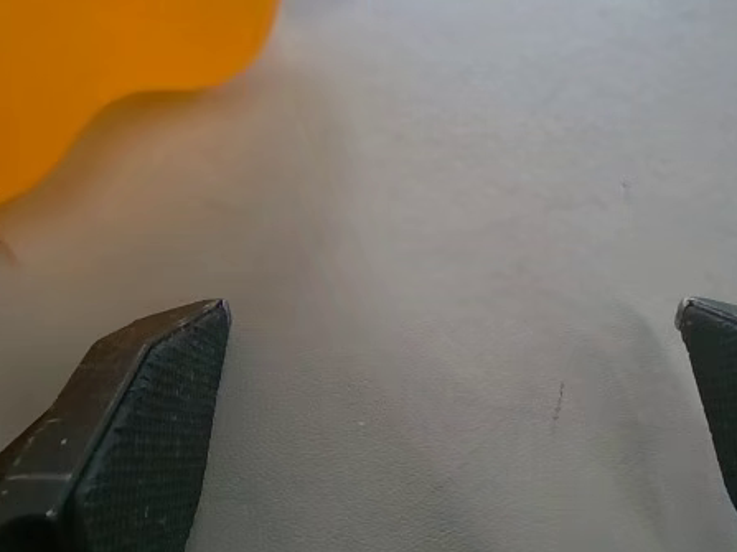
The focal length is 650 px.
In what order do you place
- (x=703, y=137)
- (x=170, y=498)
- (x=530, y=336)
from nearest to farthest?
(x=170, y=498)
(x=530, y=336)
(x=703, y=137)

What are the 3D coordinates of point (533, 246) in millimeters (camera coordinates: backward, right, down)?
(-121, 31, -6)

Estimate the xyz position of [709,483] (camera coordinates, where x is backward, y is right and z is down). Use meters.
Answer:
(-0.093, 0.051, 0.031)

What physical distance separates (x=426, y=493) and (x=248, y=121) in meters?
0.083

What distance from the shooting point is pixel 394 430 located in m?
0.097

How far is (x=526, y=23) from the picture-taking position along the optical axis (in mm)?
168

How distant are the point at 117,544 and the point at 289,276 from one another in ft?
0.189

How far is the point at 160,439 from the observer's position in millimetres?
73

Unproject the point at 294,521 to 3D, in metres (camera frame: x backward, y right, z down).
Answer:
(-0.089, -0.010, 0.034)

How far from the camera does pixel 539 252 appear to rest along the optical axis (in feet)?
0.393

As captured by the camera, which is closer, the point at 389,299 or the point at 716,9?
the point at 389,299

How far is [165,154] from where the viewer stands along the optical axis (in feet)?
0.416

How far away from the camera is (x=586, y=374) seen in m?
0.104

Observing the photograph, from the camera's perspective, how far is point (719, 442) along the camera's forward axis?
8.4 centimetres

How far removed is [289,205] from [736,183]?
0.094 metres

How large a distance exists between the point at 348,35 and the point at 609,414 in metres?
0.107

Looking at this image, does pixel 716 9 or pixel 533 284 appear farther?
pixel 716 9

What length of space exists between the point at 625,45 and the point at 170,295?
0.426 feet

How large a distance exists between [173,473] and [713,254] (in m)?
0.104

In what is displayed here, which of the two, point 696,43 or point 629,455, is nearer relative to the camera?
point 629,455

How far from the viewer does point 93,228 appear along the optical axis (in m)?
0.115

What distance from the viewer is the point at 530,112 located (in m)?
0.145

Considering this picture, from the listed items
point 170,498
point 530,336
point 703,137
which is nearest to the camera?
point 170,498
